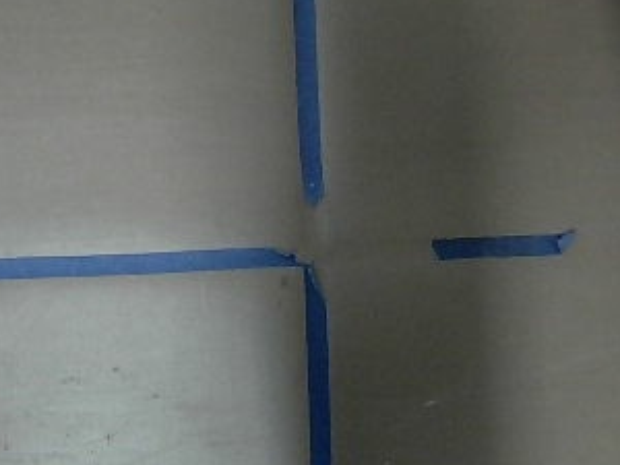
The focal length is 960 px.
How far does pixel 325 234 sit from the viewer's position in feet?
1.491

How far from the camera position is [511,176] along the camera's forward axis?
0.455 m

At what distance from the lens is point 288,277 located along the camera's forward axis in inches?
17.96

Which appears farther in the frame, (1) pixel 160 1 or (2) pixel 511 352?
(2) pixel 511 352

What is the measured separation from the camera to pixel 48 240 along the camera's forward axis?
0.449m

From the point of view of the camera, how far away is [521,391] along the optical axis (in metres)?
0.468

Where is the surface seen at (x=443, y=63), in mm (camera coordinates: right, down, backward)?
(62, -79, -447)

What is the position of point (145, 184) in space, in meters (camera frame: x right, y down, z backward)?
(-0.077, -0.022, -0.448)

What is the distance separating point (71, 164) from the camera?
445 mm

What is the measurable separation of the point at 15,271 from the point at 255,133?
13.1cm

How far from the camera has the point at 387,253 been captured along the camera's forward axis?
457mm

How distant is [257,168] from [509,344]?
0.481ft

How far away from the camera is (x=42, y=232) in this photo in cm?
44.8

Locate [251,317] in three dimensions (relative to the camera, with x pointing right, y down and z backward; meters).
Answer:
(-0.028, 0.040, -0.458)

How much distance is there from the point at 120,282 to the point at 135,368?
4.2 cm

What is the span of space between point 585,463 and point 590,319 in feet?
0.232

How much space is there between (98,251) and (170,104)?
7.7cm

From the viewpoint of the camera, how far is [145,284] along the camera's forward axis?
45.4 centimetres

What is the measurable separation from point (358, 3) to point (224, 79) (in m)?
0.072
